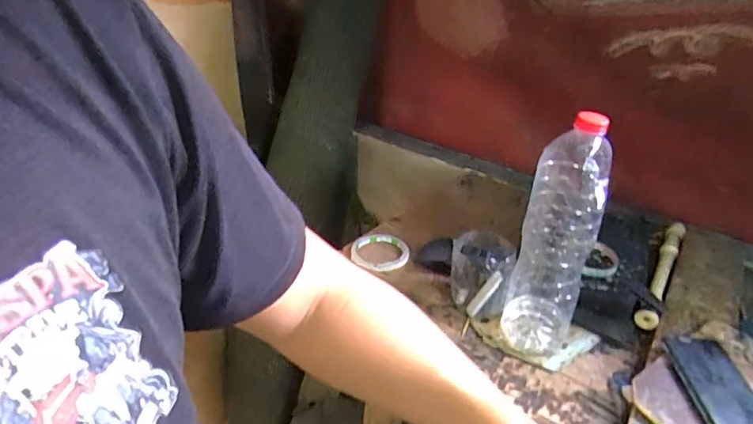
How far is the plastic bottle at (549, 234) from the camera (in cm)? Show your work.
Edges: (589, 112), (528, 356)
True size ~ 31.0 cm
Apparent size = sqrt((589 - 528)**2 + (356 - 112)**2) = 252 px
Focal length ~ 500 px
Depth = focal length * true size / apparent size = 500 * 31.0 / 252 = 61.5 cm
